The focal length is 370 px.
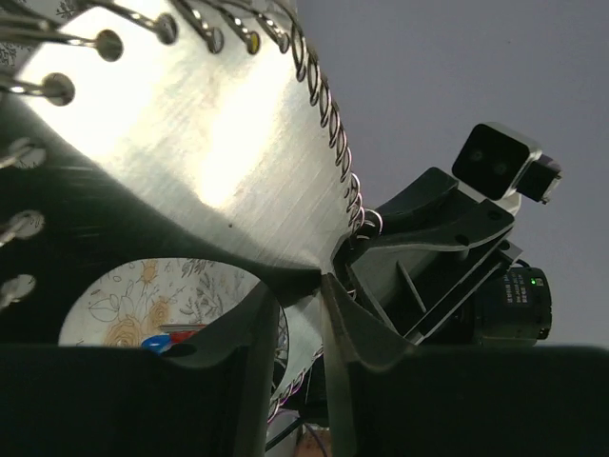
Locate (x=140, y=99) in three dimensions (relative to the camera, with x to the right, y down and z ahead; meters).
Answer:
(-0.032, -0.026, 0.070)

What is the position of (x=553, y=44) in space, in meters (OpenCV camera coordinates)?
(0.427, -0.327, 0.634)

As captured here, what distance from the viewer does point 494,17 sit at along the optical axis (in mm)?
645

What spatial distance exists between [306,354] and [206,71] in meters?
0.133

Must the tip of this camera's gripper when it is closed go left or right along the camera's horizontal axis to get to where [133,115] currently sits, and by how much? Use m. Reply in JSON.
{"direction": "left", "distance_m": 0.030}

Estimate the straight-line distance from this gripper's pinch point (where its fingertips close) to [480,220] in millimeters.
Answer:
120

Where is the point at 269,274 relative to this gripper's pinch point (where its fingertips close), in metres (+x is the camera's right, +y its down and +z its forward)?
(-0.009, -0.005, -0.024)

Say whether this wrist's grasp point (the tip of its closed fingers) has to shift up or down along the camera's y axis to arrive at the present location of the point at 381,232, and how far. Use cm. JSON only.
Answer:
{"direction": "up", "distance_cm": 1.9}

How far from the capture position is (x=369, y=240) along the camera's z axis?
0.515 feet

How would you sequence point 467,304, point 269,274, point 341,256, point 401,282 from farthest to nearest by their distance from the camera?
point 467,304 → point 401,282 → point 341,256 → point 269,274

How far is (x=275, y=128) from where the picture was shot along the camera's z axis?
0.095 m

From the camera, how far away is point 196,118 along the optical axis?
0.079m

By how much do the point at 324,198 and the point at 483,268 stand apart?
141mm

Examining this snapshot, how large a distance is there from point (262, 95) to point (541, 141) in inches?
28.71

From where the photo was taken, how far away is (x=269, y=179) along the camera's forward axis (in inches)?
4.07

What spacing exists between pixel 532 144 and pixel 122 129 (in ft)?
0.796

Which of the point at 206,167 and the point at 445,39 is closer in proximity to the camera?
the point at 206,167

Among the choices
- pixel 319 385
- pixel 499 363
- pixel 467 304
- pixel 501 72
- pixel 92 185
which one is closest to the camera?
pixel 499 363

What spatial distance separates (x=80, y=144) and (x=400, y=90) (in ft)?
2.320

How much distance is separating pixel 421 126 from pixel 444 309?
557 millimetres

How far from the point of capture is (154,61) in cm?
6.9

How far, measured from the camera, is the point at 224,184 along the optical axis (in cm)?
9.3

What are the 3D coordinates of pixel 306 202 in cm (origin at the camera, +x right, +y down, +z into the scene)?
(0.0, -1.0, 12.0)

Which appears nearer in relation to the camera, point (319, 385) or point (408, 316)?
point (408, 316)

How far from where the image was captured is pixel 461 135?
685mm

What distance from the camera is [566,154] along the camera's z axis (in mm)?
652

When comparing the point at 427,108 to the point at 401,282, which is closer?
the point at 401,282
